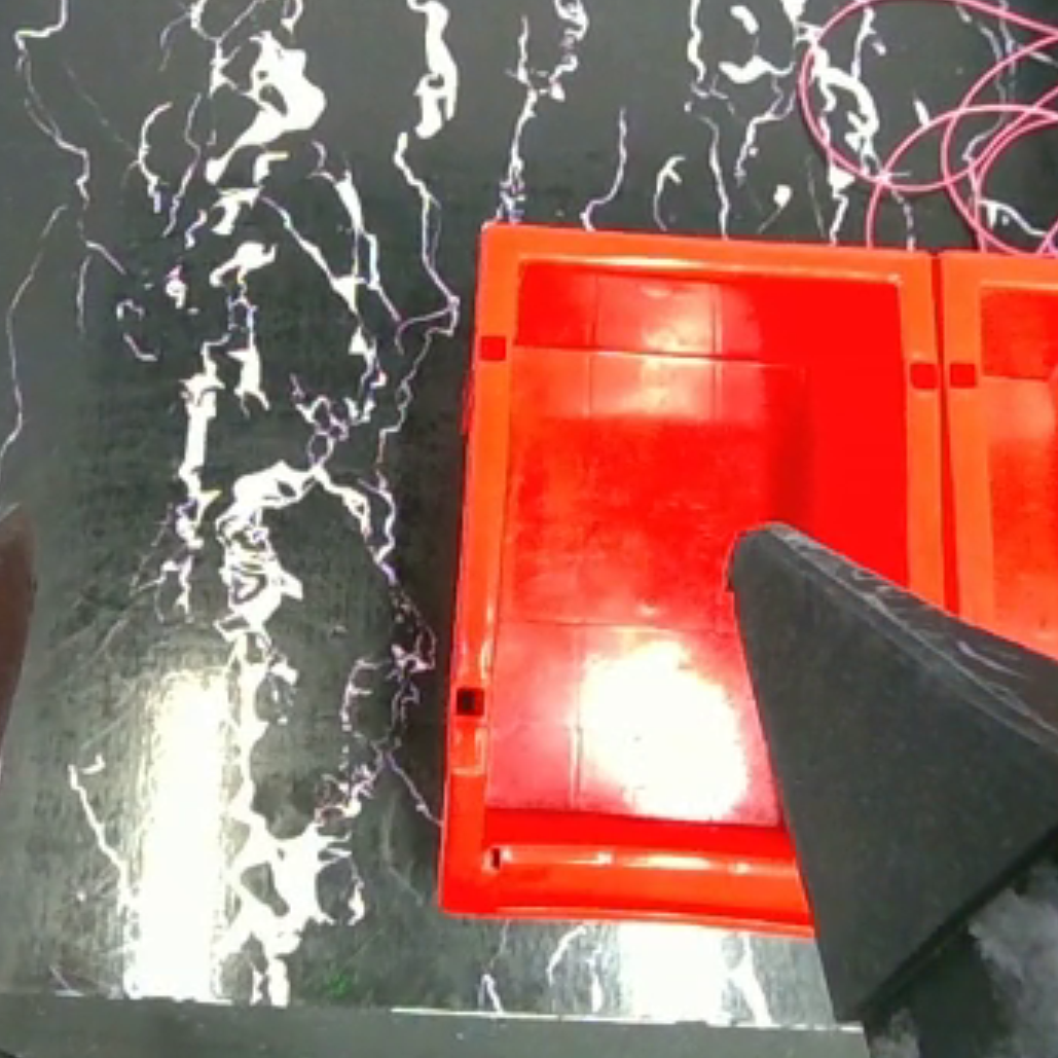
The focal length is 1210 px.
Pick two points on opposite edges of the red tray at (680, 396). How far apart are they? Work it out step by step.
True size ≈ 17.7 cm
Opposite edges: (680, 916), (722, 241)
Size in the image = √((722 - 680)² + (916 - 241)²) = 676 px
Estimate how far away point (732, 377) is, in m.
0.388
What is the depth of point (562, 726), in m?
0.362
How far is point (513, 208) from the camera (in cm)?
40.5
